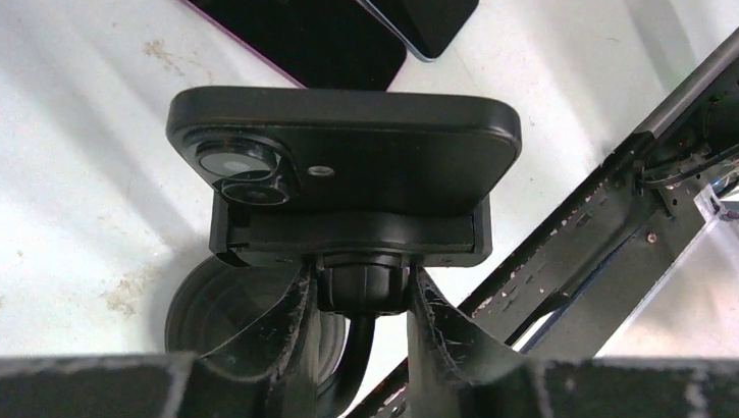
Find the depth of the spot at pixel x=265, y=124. It's about 3.3 in away.
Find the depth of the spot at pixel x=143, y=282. It's about 10.5 in away.
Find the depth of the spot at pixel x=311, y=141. It's about 3.5 in away.
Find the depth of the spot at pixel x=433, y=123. It's about 3.3 in away.
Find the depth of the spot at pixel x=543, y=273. It's about 14.4 in away.
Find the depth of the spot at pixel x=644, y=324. It's about 16.1 in away.
